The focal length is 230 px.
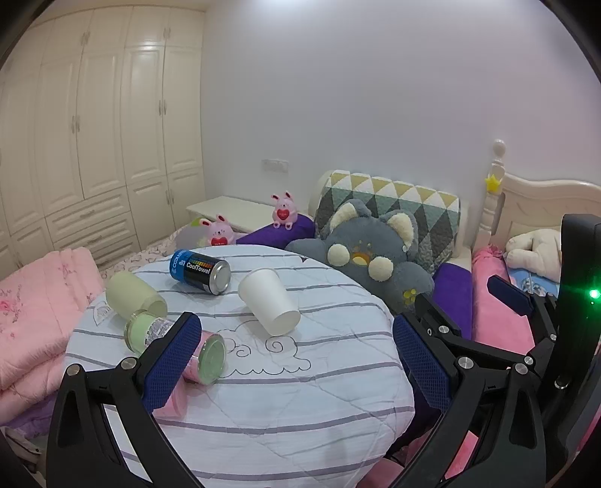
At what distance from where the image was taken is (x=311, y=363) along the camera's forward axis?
27.2cm

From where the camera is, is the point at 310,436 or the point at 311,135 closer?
the point at 310,436

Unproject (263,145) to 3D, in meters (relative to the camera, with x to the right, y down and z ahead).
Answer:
(-0.221, -0.703, 1.494)

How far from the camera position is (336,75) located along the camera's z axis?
3.254 feet

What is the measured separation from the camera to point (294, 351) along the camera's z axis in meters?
0.290

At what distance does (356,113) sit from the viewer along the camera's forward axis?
1028 mm

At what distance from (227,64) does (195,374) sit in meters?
2.071

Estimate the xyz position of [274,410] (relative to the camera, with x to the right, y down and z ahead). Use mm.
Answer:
(-23, 182, 209)

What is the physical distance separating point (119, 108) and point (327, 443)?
7.171ft

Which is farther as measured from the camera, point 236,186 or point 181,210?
point 181,210

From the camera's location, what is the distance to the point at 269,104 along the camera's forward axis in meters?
1.331

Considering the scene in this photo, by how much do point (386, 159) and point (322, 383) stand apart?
1075mm

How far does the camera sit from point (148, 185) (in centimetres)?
166.0

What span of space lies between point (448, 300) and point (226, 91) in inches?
78.50

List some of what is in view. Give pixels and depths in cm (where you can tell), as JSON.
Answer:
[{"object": "pale green cup", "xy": [135, 295], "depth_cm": 28.9}, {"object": "wardrobe", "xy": [94, 131]}, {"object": "striped cloth-covered round table", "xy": [286, 398], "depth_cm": 22.5}, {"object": "grey cat plush", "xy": [371, 259], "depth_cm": 83.9}, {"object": "green-lidded jar", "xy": [212, 359], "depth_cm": 23.8}, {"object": "white paper cup", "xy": [269, 301], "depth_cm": 31.1}]

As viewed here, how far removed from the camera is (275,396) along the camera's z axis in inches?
8.92

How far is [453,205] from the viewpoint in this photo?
79.7 centimetres

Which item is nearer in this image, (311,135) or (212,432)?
(212,432)
